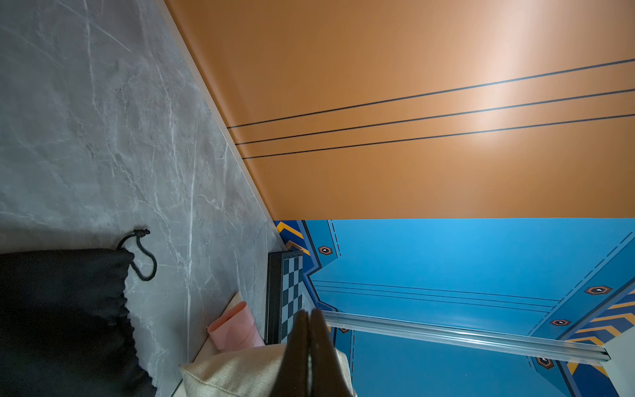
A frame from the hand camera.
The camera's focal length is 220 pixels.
> Depth estimate for pixel 257,251, please.
52.0 cm
> Pixel 184,195 is how far from the camera?
33.8 cm
> Which of pixel 386,113 and pixel 251,251 is at the greater distance from the camera?
pixel 251,251
> Next: pixel 422,74 or pixel 458,159, which is closer to the camera?
pixel 422,74
> Distance of pixel 124,148 from the lens?
26.0 cm
> How far would I have to move to get from pixel 458,159 to pixel 251,251 in a straight line?
45.0 cm
